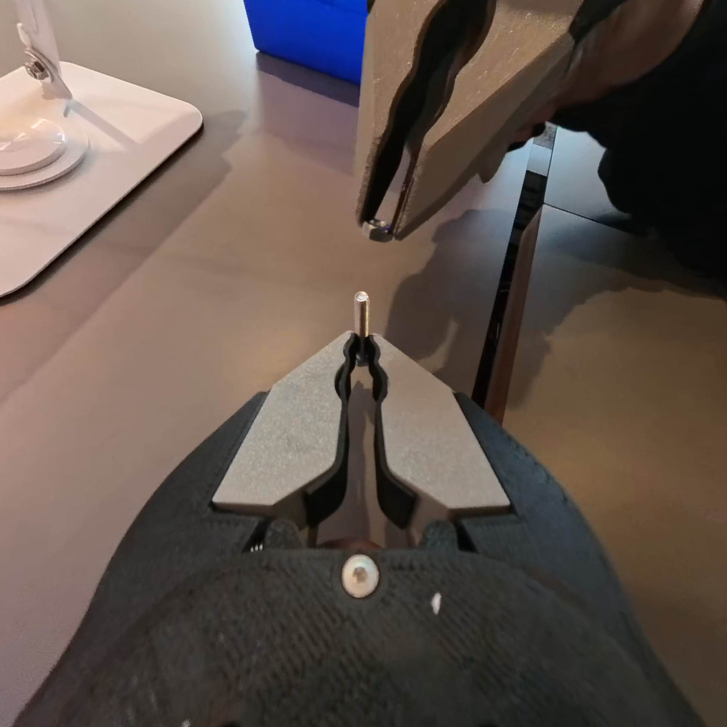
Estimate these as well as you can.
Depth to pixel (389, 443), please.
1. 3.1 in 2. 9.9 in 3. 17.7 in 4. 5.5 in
1. 3.1 in
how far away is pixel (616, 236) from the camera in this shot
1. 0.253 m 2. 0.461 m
1. 0.253 m
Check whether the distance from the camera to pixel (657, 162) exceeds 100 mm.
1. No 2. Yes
2. Yes
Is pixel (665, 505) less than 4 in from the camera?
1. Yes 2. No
2. No
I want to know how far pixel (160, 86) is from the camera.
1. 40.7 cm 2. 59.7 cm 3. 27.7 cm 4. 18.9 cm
3. 27.7 cm
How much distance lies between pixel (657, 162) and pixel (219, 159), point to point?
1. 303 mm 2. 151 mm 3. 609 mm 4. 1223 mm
1. 303 mm
